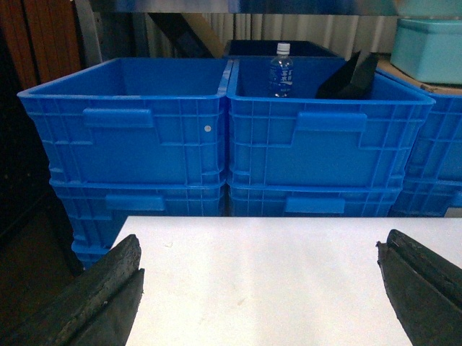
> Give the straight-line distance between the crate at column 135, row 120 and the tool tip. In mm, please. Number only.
379
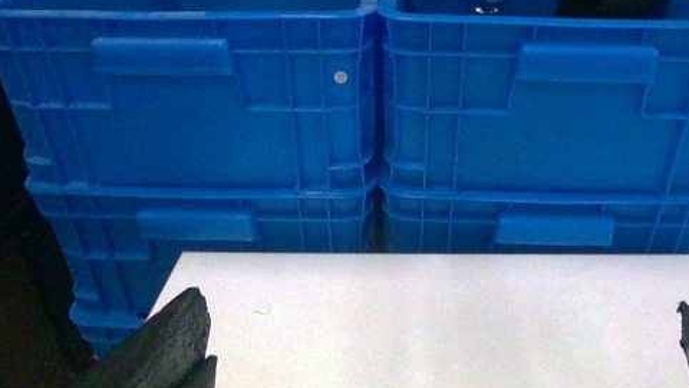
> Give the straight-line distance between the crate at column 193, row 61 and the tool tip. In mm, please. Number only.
379
